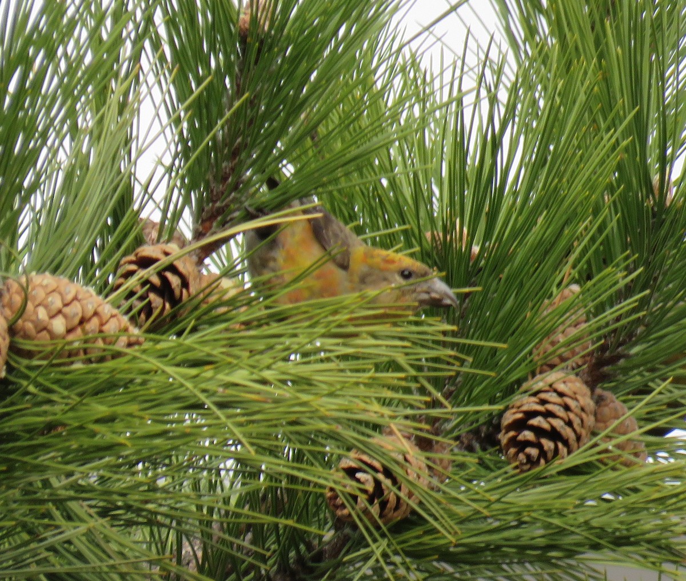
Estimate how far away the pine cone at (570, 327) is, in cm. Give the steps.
Opposite edges: (571, 284), (571, 369)
Actual size: about 3.5 cm
Size in the image = 369 - 284 = 85 px
Focal length: about 10400 px
Distance = focal length * actual size / size in the image = 10400 * 3.5 / 85 = 428.2 cm
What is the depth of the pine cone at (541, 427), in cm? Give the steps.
Opposite edges: (544, 373), (544, 464)
Actual size: about 3.7 cm
Size in the image = 464 - 373 = 91 px
Distance = focal length * actual size / size in the image = 10400 * 3.7 / 91 = 422.9 cm
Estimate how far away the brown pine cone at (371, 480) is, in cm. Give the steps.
Opposite edges: (329, 487), (427, 486)
Actual size: about 4.0 cm
Size in the image = sqrt((427 - 329)^2 + (487 - 486)^2) = 98 px
Distance = focal length * actual size / size in the image = 10400 * 4.0 / 98 = 424.5 cm
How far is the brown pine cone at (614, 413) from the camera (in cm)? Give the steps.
Opposite edges: (601, 389), (627, 466)
Actual size: about 3.4 cm
Size in the image = sqrt((627 - 601)^2 + (466 - 389)^2) = 81 px
Distance = focal length * actual size / size in the image = 10400 * 3.4 / 81 = 436.5 cm
